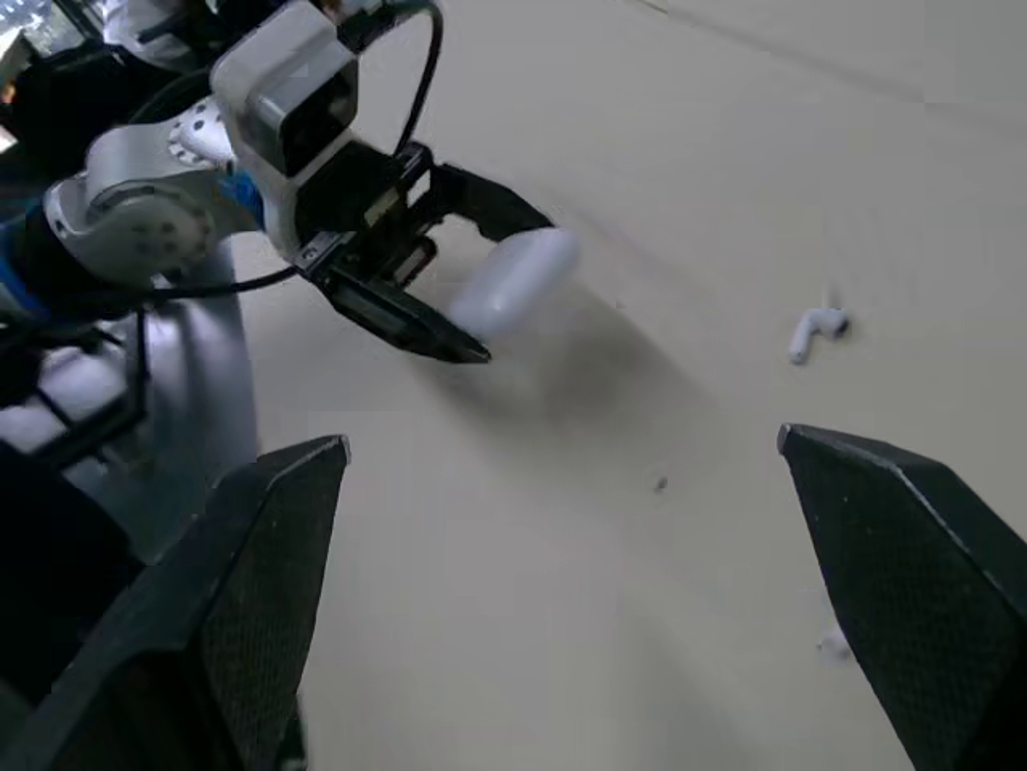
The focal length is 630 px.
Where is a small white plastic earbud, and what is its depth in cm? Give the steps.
Location: (525, 265)
Opposite edges: (464, 330), (562, 229)
Apparent size = √((562 - 464)² + (330 - 229)²) = 141 px
Physical size ≈ 5.8 cm
Distance = focal length · physical size / apparent size = 630 · 5.8 / 141 = 25.9 cm
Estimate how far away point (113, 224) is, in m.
0.292
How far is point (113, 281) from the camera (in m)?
0.321
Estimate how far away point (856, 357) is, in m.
0.251
